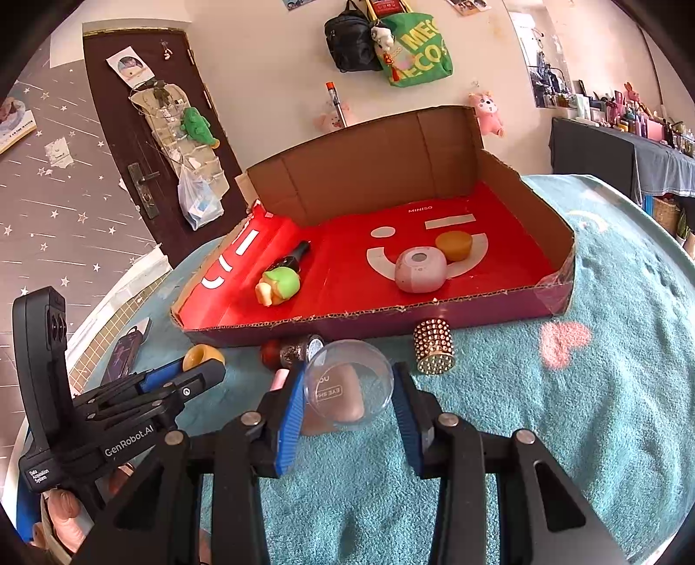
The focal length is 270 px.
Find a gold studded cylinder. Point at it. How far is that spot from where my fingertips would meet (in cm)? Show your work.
Where the fingertips would meet: pixel (350, 375), depth ≈ 12.9 cm
Gold studded cylinder: pixel (433, 334), depth ≈ 16.4 cm
Ahead = object depth − fingertip depth = 16.4 − 12.9 = 3.5 cm
Right of the fingertips ≈ 5.3 cm
Down from the fingertips ≈ -1.6 cm
Straight-line distance = √(ahead² + right² + down²) = √(3.5² + 5.3² + (-1.6)²) = 6.5 cm
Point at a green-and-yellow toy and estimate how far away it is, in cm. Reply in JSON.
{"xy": [196, 126], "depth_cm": 89.8}
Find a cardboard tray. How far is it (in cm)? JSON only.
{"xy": [418, 173], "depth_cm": 34.0}
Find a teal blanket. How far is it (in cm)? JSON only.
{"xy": [343, 483], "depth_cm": 12.8}
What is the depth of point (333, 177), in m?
0.369
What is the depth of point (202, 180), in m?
0.951
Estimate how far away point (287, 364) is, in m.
0.197
